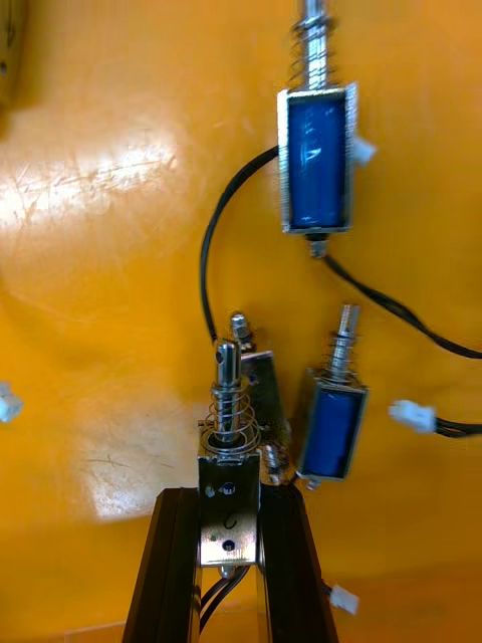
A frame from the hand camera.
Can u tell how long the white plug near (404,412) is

1.2 cm or so.

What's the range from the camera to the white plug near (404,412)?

Estimated at 9.1 cm.

